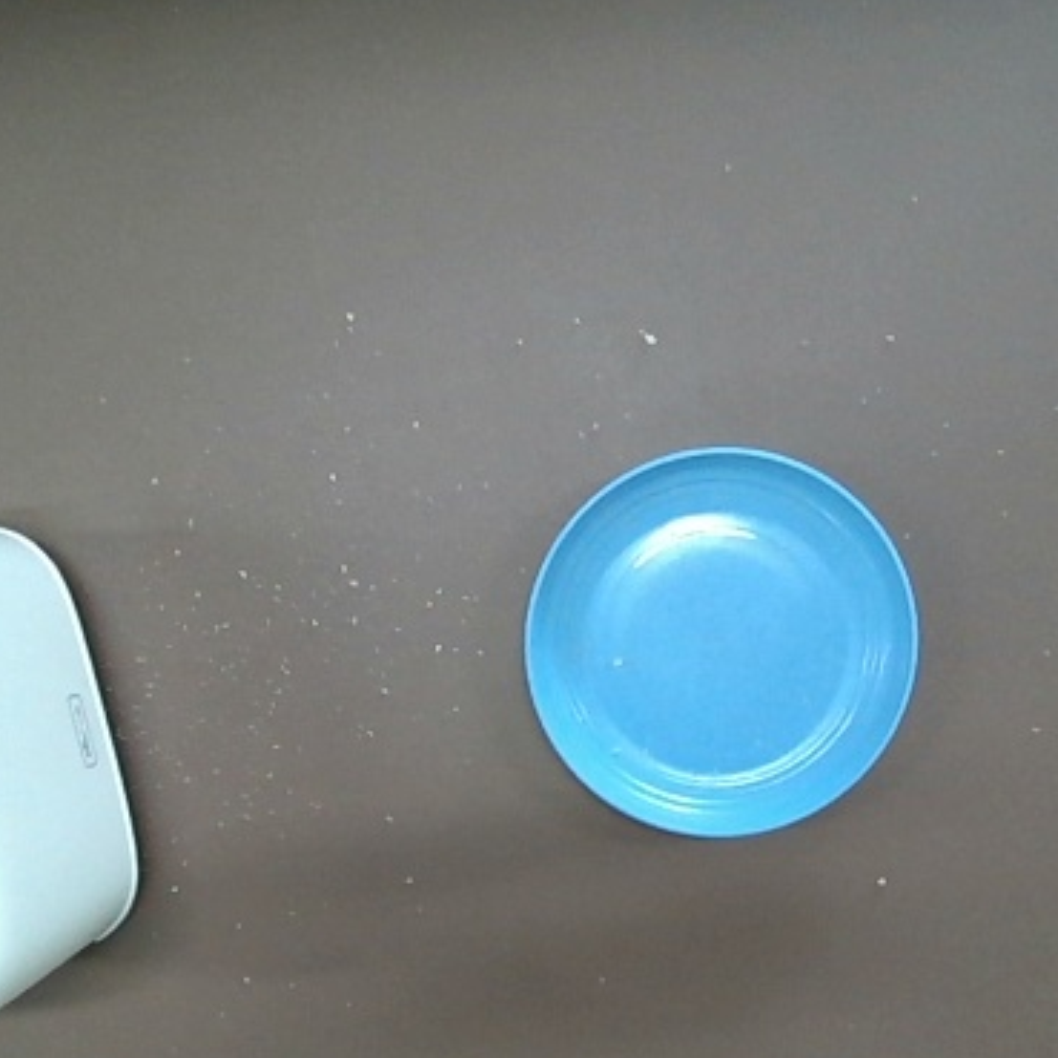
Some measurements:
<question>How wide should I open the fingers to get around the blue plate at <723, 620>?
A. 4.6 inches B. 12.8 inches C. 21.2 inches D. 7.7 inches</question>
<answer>D. 7.7 inches</answer>
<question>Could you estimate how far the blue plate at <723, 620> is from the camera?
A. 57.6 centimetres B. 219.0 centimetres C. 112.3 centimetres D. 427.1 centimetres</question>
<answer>A. 57.6 centimetres</answer>
